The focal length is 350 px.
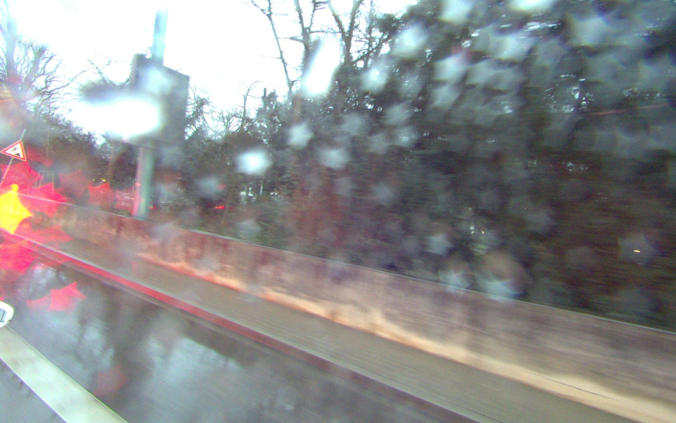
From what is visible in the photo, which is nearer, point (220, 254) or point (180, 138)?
point (220, 254)

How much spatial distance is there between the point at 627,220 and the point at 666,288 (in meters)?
0.87

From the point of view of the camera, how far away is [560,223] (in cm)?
513

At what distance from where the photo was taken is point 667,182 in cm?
424

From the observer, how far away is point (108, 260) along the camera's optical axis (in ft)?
23.6

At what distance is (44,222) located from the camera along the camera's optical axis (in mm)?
9917

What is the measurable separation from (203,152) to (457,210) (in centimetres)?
1258

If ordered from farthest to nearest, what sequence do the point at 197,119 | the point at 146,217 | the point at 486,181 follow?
the point at 197,119 > the point at 146,217 > the point at 486,181

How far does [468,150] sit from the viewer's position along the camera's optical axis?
620 cm

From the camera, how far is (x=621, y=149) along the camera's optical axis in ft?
14.8

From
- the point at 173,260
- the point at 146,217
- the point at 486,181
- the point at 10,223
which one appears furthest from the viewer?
the point at 10,223

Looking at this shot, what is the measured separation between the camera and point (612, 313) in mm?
4550

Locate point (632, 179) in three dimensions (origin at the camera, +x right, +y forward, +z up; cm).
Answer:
(376, 446, 51)

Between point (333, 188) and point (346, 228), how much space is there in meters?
1.22

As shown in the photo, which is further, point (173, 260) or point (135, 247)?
point (135, 247)

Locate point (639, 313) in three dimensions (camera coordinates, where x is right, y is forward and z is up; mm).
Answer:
(3769, 4372, -1116)

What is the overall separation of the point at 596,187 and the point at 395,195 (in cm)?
294

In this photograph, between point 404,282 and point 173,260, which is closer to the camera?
point 404,282

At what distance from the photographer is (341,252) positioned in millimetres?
6736

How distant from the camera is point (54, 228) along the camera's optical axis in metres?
9.49

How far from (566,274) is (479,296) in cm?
131

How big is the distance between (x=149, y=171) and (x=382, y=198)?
570 cm

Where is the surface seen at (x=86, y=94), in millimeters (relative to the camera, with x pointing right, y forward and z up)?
(-10250, 14099, 4923)
